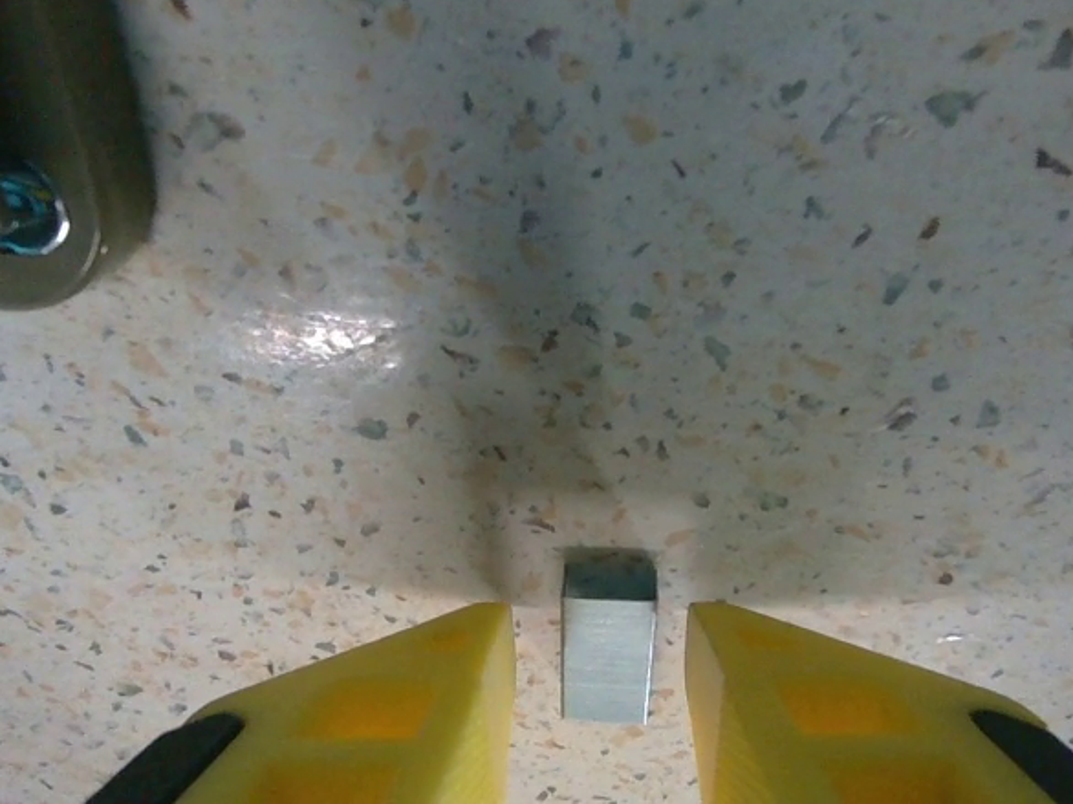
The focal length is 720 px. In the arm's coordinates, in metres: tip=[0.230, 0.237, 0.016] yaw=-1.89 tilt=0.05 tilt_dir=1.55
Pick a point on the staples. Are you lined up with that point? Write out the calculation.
Staples: at (608, 660)
Where the gripper would land: (600, 618)
Error right in the image ≈ 0.002 m
Error up in the image ≈ -0.009 m
Image right, in the arm's axes = (cos(yaw), sin(yaw)) = (cos(-1.89), sin(-1.89)) = (-0.314, -0.949)
Image up, in the arm's axes = (-sin(yaw), cos(yaw)) = (0.949, -0.314)
Move = error right × image right + error up × image up = 0.002 × (-0.314, -0.949) + (-0.009) × (0.949, -0.314) = (-0.009, 0.001) m
Target = tip + move = (0.230, 0.237) + (-0.009, 0.001) = (0.221, 0.238) m
Distance to move = √((-0.009)² + 0.001²) = 0.009 m
Lined up (within 0.02 m)? 0.009 < 0.02, so yes
